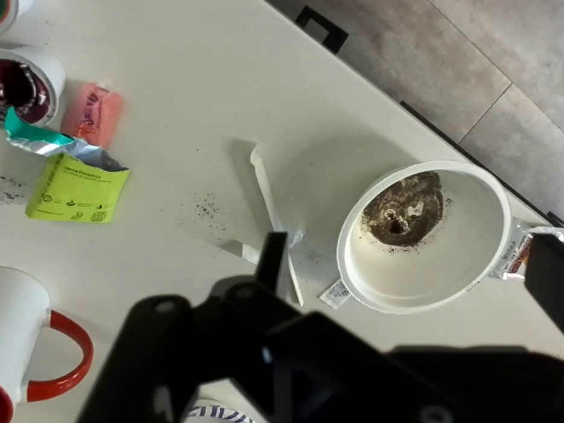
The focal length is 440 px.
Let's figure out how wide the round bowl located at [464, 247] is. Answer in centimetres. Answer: 15.3 centimetres
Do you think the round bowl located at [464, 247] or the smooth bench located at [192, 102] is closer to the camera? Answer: the smooth bench
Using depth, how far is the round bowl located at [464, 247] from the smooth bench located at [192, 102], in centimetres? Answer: 27.3 centimetres
